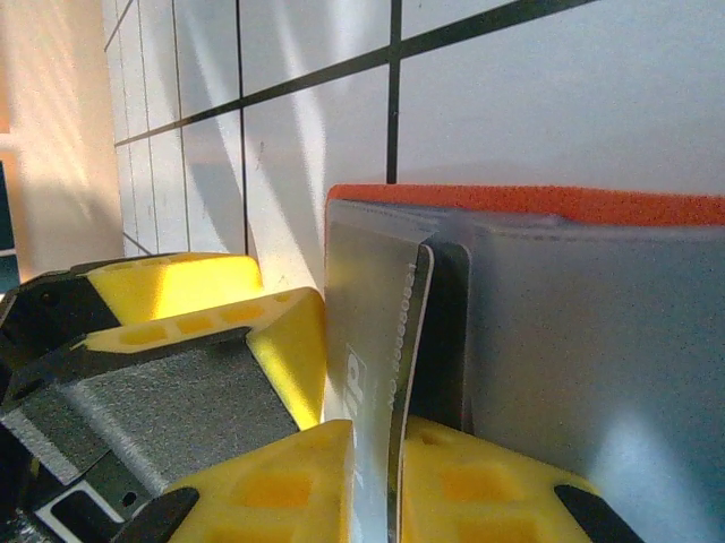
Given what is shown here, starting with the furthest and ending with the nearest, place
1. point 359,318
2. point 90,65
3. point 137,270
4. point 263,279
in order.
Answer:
1. point 90,65
2. point 263,279
3. point 137,270
4. point 359,318

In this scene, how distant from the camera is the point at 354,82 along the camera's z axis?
0.117 meters

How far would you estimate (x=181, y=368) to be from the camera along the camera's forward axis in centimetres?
9.4

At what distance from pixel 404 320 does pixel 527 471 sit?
0.033 metres

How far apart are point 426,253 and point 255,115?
4.72 inches

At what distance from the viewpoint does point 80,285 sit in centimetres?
15.6

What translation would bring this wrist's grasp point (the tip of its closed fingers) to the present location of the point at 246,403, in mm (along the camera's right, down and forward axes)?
(-29, -5, 10)

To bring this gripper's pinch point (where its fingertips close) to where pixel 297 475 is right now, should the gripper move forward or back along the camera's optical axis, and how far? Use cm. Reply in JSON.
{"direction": "back", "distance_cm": 2.3}

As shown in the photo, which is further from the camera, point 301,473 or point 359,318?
point 359,318

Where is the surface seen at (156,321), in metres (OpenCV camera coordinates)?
(-0.051, 0.011, 0.111)

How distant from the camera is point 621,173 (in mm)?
66

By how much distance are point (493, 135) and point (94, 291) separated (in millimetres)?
145

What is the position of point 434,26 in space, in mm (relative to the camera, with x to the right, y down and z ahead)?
(15, -52, 92)

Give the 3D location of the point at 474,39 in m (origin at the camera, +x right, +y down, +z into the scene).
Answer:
(0.021, -0.045, 0.084)

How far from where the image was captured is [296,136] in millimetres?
147

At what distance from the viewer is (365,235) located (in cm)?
10.4

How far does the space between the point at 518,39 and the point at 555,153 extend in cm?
2.2

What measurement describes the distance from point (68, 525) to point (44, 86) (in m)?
0.606

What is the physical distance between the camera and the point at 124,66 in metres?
0.397

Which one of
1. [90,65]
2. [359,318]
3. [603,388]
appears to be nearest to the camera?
[603,388]

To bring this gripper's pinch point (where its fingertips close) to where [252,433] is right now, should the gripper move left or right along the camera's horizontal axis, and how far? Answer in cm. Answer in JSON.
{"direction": "left", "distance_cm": 2.8}

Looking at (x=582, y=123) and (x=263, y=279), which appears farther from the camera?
(x=263, y=279)

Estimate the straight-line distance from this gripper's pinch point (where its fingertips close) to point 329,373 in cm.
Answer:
3.6

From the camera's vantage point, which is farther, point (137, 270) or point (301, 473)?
point (137, 270)

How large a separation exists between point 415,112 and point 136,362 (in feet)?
0.263

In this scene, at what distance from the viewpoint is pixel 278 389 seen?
0.351 ft

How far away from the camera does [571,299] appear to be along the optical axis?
0.065 meters
